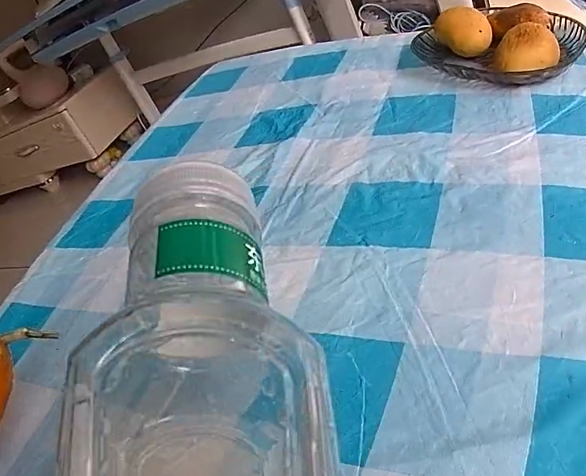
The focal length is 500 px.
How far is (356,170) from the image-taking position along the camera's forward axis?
0.302 m

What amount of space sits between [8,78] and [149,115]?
50.8 centimetres

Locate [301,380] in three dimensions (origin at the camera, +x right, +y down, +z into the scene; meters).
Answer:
(0.002, 0.030, 0.102)

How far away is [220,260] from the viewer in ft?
0.402

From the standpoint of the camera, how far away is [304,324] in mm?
217

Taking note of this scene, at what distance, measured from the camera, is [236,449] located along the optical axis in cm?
9.4

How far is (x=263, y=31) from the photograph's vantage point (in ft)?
4.519

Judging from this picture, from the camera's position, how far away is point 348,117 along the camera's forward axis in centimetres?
35.7

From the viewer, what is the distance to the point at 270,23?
135.1cm

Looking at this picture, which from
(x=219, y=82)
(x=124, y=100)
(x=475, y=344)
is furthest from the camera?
(x=124, y=100)

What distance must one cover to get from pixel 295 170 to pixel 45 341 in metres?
0.189

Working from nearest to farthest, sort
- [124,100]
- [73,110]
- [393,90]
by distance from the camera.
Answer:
[393,90] < [73,110] < [124,100]

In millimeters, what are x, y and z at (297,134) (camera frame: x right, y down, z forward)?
(5, -76, 359)

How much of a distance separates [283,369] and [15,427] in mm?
193

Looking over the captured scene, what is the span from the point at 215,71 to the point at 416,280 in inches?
15.97

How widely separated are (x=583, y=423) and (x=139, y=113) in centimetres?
158.9

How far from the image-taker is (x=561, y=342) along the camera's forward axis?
0.168 m

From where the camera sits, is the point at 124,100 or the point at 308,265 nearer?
the point at 308,265

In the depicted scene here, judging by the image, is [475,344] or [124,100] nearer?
[475,344]

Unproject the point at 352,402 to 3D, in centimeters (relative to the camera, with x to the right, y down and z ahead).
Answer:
(2.3, 6.0, 17.8)

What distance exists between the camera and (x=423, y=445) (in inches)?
6.08

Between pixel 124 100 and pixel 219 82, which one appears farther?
pixel 124 100

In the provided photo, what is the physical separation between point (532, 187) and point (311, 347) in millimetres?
192
